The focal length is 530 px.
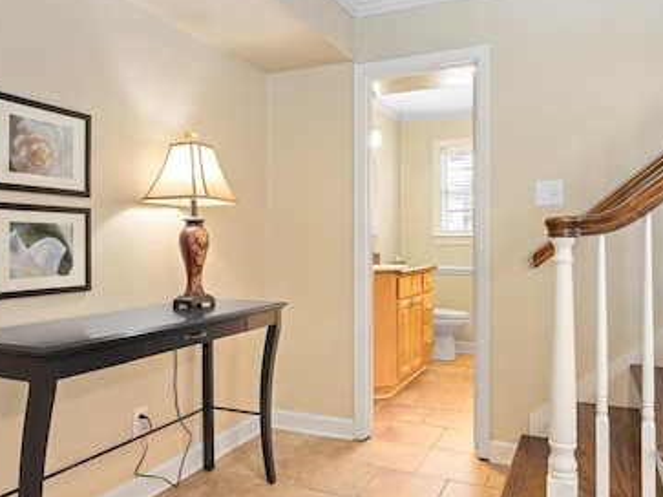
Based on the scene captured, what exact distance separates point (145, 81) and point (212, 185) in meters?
0.55

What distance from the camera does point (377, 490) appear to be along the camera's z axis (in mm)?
2333

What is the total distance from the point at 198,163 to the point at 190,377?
41.2 inches

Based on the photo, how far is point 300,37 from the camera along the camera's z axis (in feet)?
8.57

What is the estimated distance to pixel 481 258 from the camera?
261cm

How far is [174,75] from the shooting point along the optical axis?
248 cm

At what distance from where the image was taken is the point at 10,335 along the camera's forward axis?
161 cm

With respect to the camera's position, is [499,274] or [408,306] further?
[408,306]

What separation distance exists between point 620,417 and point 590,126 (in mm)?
1302

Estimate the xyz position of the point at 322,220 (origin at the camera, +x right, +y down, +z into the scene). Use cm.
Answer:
(-5, -16, 304)

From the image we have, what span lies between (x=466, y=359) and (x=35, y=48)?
4.18 meters

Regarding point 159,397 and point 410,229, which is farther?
point 410,229

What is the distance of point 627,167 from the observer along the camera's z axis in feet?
7.68

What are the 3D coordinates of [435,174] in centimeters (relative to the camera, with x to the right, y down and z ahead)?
(111, -78, 549)

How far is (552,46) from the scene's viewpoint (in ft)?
8.13

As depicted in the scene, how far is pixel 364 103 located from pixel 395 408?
1.97 metres

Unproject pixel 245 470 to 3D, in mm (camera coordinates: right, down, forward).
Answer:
(-407, 1069, 2556)

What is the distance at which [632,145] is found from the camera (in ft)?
7.65

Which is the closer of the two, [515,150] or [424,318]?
[515,150]

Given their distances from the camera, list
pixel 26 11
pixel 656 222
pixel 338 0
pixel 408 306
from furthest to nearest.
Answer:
1. pixel 408 306
2. pixel 338 0
3. pixel 656 222
4. pixel 26 11

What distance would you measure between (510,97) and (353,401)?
5.95ft

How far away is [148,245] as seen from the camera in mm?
2360

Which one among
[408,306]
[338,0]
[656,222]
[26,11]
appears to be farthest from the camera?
[408,306]
